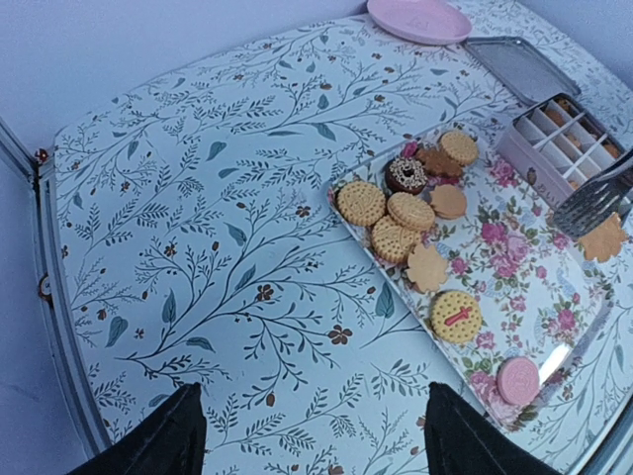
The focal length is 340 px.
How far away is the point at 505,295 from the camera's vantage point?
28.5 cm

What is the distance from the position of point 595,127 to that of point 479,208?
25.8 cm

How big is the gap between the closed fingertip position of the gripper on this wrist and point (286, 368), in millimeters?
182

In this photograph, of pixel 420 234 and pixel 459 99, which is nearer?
pixel 420 234

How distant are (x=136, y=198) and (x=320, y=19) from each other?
44.7 cm

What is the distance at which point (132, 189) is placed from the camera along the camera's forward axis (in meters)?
0.350

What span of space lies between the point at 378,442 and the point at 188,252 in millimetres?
243

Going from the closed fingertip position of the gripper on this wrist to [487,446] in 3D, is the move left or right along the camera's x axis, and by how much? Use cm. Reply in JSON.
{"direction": "right", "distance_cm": 3.7}

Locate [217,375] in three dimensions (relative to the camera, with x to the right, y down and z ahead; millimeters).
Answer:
(-81, 120, 259)

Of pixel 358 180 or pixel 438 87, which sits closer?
pixel 358 180

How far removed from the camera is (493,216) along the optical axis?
0.327 metres

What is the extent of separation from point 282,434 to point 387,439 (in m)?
0.085

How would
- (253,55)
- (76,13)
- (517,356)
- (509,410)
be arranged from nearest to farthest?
1. (509,410)
2. (517,356)
3. (76,13)
4. (253,55)

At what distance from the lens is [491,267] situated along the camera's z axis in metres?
0.299

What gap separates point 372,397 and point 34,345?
14.23 inches

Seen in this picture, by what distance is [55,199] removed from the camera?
1.154ft

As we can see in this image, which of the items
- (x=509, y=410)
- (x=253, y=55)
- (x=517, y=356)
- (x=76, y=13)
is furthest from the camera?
(x=253, y=55)

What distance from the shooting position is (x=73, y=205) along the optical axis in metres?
0.342

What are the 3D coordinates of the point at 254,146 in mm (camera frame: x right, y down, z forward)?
(-67, -99, 375)

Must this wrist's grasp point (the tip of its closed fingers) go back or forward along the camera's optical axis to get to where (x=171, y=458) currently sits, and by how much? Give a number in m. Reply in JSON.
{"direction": "back", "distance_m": 0.024}

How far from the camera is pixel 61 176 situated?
36.4cm

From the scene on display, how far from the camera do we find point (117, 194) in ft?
1.140

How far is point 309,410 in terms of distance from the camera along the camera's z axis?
0.810ft

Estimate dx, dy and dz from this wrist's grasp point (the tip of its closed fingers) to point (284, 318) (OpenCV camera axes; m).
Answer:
(-0.025, 0.022, 0.190)

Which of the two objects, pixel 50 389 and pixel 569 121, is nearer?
pixel 50 389

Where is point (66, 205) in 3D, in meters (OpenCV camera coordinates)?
(-0.306, -0.034, 0.342)

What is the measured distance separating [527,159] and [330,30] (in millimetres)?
385
